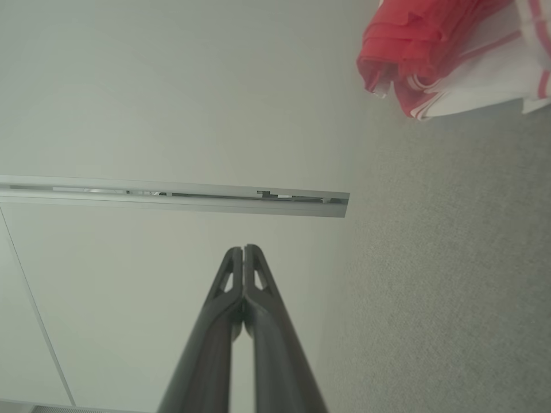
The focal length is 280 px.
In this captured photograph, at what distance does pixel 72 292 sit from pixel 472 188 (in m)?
0.916

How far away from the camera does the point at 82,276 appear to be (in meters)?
0.713

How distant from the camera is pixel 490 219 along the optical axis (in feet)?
0.620

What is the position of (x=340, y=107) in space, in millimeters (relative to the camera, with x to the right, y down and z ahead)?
(127, -199, 584)

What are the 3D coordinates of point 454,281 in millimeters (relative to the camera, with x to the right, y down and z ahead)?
(125, 53, 213)

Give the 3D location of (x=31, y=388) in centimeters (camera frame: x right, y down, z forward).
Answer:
(-87.6, 66.2, 89.9)

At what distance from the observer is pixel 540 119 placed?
16.0cm

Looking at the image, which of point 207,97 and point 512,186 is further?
point 207,97

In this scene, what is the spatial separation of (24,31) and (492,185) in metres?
0.746

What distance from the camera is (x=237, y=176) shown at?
627 mm

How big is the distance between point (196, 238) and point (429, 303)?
0.548 m

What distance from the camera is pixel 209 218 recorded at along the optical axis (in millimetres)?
666

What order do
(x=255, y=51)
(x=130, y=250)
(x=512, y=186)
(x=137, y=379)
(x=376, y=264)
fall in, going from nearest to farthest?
1. (x=512, y=186)
2. (x=376, y=264)
3. (x=255, y=51)
4. (x=130, y=250)
5. (x=137, y=379)

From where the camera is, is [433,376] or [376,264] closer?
[433,376]

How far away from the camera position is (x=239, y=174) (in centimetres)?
62.4

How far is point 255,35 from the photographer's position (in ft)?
1.689

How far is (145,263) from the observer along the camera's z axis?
0.709 m

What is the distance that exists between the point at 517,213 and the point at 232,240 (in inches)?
22.97

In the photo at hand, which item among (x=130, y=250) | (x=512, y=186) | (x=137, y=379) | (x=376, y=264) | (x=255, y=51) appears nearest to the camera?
(x=512, y=186)

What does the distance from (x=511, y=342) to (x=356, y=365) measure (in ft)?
0.791

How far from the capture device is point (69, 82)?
518mm

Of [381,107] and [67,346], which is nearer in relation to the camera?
[381,107]

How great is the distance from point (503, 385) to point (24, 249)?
93.3 cm
